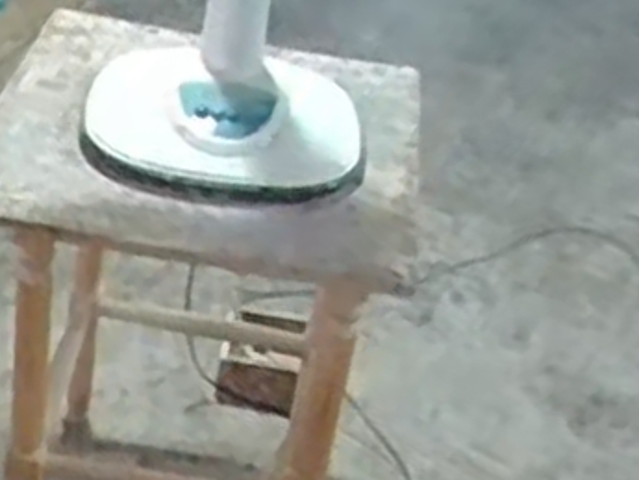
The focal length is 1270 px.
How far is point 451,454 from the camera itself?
7.690 ft

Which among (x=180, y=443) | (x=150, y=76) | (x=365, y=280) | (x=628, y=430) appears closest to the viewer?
(x=365, y=280)

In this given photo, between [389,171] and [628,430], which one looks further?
[628,430]

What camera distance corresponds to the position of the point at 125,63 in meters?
1.612

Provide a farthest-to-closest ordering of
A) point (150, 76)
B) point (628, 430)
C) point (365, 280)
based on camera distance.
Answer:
point (628, 430)
point (150, 76)
point (365, 280)

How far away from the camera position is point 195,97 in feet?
5.075

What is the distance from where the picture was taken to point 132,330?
230.3 cm

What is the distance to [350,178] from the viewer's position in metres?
1.604

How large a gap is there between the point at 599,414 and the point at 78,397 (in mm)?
1075

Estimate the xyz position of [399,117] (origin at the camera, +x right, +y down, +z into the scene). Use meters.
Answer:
(0.108, -0.168, 1.787)

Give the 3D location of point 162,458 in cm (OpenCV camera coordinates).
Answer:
(-26.4, 36.9, 212.7)

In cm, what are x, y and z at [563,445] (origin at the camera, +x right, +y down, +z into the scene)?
(46.2, 39.2, 249.9)

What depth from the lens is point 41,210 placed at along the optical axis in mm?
1397

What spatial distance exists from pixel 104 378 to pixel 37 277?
0.790 meters

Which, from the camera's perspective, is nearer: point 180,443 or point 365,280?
point 365,280

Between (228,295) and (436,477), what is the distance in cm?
51.3

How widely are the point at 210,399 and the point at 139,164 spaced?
0.932 meters

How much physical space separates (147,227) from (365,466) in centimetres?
96.2

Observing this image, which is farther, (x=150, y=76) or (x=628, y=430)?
(x=628, y=430)

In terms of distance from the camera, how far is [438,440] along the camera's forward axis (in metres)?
2.363

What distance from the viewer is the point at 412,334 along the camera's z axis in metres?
2.579

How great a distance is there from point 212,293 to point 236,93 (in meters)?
0.908

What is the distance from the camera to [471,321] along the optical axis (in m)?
2.758
